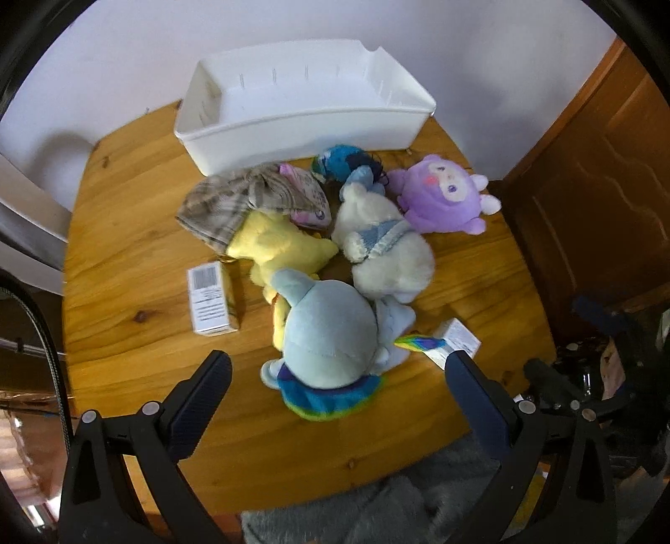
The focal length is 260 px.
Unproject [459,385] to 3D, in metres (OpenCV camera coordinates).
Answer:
(0.053, 0.045, 0.092)

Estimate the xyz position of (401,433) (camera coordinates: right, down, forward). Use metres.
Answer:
(0.070, 0.157, 0.222)

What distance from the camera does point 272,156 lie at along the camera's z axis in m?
0.29

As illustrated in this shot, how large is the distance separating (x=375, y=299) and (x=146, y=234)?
0.925ft

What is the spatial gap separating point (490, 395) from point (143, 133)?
1.823ft

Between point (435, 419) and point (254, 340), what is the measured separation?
0.678 ft

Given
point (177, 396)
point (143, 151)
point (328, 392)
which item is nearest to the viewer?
point (177, 396)

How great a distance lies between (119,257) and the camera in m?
0.24

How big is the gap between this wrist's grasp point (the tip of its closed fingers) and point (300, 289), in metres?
0.07

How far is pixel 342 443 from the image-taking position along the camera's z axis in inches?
8.44

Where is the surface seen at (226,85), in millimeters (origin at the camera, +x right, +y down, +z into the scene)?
(-190, -345, 335)

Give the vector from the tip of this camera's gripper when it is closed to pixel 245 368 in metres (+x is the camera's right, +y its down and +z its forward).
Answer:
(-0.084, 0.051, 0.097)

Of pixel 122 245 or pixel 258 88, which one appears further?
pixel 258 88

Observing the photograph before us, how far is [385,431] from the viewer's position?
0.22m

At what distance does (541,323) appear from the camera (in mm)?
279

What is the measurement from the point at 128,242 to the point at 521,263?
0.54 m

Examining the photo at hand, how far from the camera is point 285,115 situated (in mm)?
224

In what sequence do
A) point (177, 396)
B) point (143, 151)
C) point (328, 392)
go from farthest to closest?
point (143, 151)
point (328, 392)
point (177, 396)

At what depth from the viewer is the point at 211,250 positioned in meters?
0.26

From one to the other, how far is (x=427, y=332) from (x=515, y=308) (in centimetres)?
14.6

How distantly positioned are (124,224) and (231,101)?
268 millimetres

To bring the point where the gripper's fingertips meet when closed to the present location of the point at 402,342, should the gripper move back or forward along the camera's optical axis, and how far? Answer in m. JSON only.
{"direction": "forward", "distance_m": 0.085}

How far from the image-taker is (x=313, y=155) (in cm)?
30.6

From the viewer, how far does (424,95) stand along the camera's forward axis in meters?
0.27

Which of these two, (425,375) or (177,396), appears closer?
(177,396)

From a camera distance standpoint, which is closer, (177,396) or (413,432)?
(177,396)

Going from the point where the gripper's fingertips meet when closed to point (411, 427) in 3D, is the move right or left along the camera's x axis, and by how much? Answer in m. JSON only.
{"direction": "right", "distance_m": 0.081}
